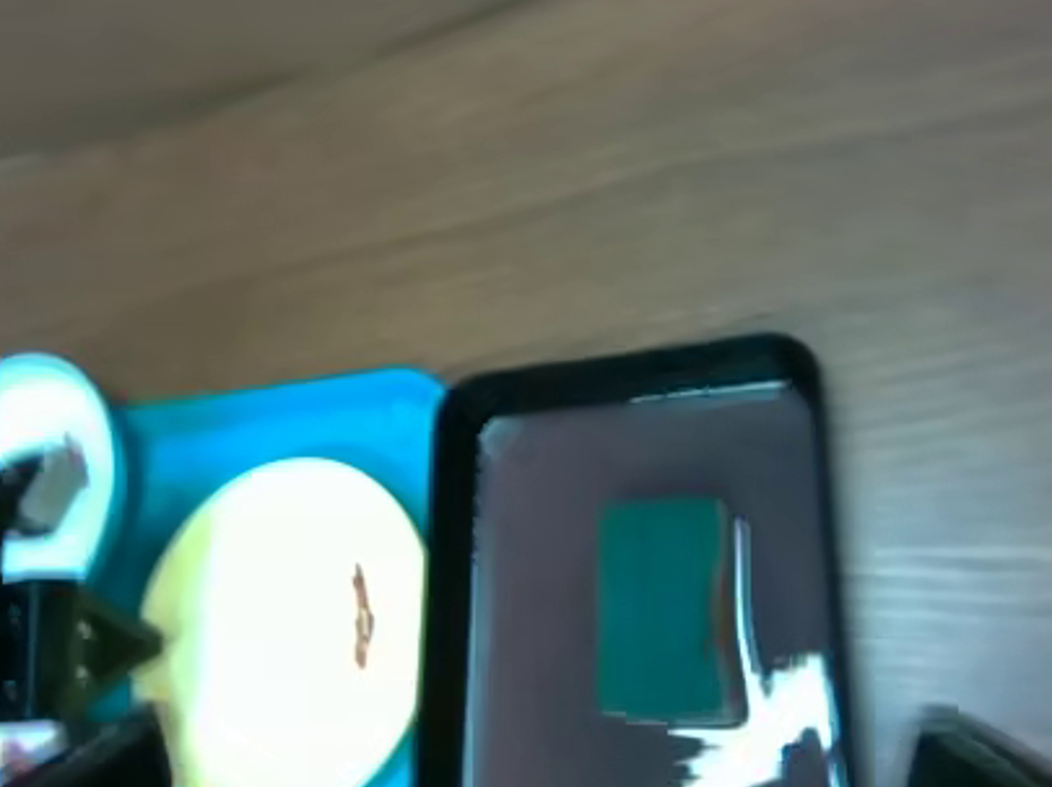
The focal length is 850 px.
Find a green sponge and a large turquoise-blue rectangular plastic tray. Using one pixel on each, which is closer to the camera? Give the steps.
Green sponge: at (666, 637), depth ≈ 34.9 cm
Large turquoise-blue rectangular plastic tray: at (354, 419), depth ≈ 48.7 cm
Comparison: 34.9 < 48.7
Answer: green sponge
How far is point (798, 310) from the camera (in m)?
0.410
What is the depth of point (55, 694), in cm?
37.9
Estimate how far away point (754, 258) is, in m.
0.428
